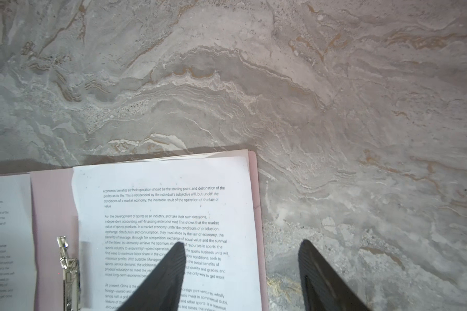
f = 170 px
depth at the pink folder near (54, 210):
21.5 cm
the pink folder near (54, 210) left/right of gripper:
Left
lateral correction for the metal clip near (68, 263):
Left
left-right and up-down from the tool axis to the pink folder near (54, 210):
Left by 22.4 cm, down by 7.1 cm
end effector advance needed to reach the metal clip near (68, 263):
6.8 cm
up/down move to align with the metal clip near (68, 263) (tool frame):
Down by 11.5 cm
